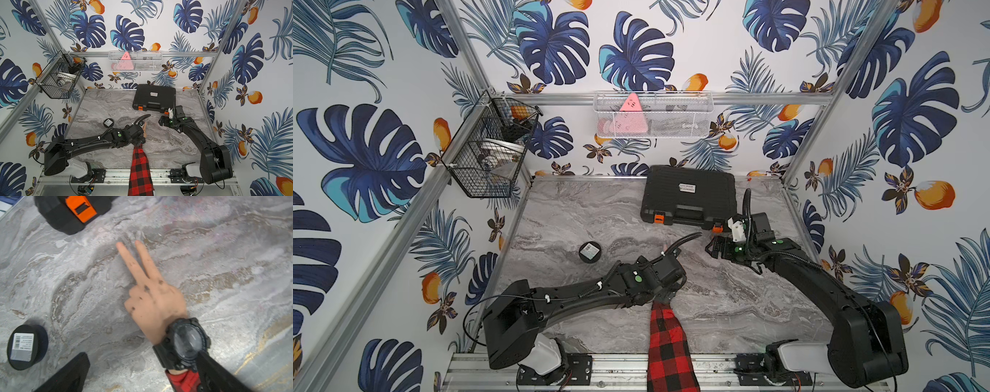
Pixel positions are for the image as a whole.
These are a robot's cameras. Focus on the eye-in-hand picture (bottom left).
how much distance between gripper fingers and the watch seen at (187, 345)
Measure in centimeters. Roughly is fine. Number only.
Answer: 6
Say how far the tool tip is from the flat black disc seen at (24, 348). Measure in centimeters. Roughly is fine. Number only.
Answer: 28
